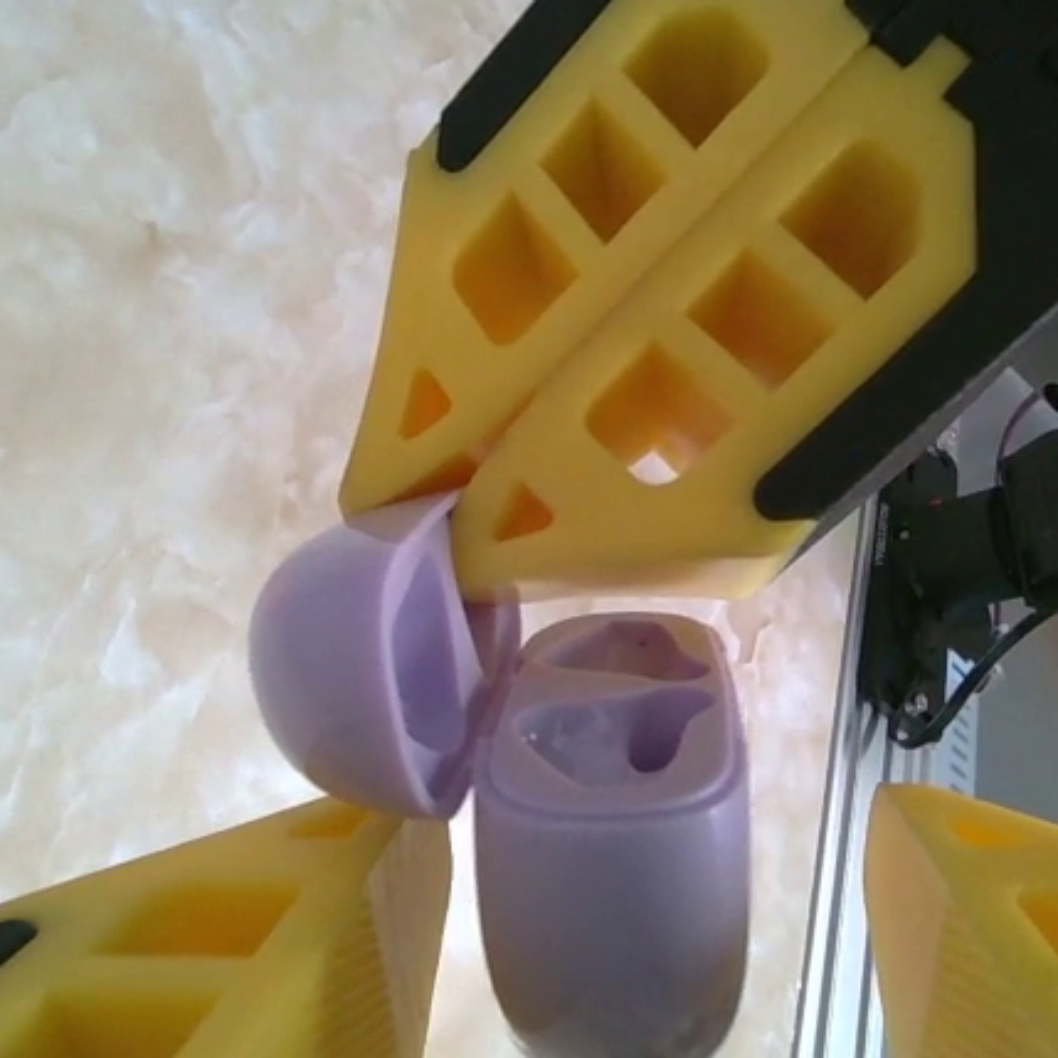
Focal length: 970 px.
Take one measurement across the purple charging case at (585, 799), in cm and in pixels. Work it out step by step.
Real size: about 4.6 cm
Endpoints: (356, 519), (740, 988)
Size in pixels = sqrt((740 - 356)^2 + (988 - 519)^2) = 606 px
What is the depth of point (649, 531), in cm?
8.3
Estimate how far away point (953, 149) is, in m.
0.076
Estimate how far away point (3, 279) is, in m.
0.258
